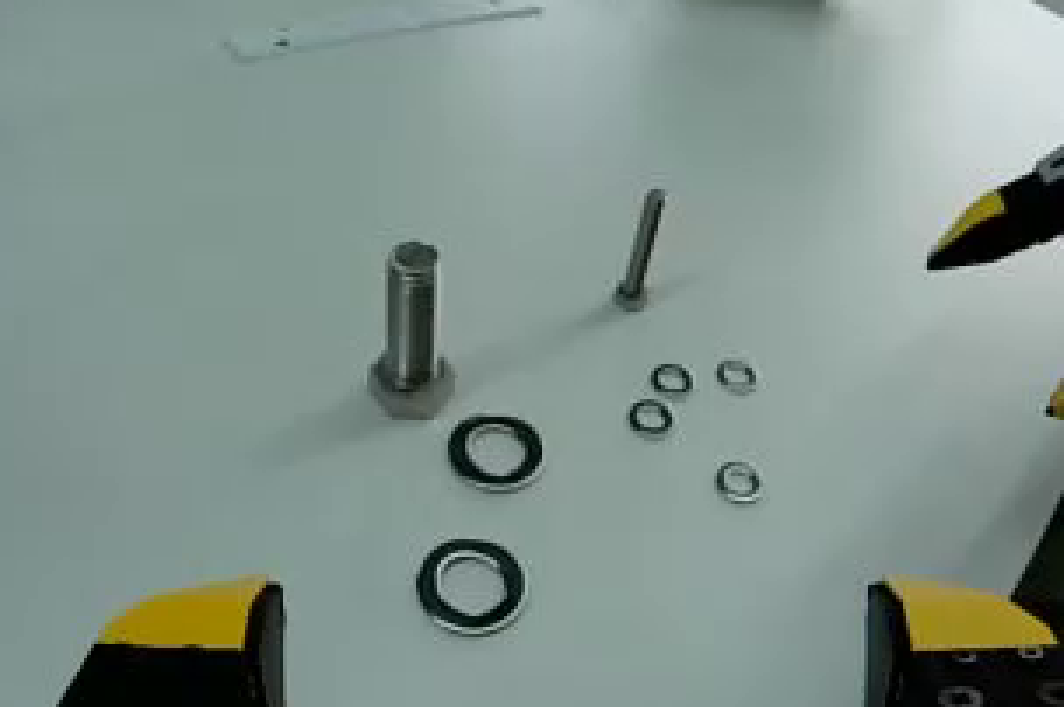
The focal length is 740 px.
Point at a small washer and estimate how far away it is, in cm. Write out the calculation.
Pixel: (474, 425)
Endpoints: (449, 451), (544, 451)
Size in pixels = 544 - 449 = 95 px
Actual size ≈ 3.6 cm
Distance = focal length · actual size / size in pixels = 740 · 3.6 / 95 = 28.0 cm
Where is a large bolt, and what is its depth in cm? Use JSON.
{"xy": [414, 376], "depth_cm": 27.7}
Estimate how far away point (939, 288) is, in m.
0.415
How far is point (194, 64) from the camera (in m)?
0.513
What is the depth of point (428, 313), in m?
0.261
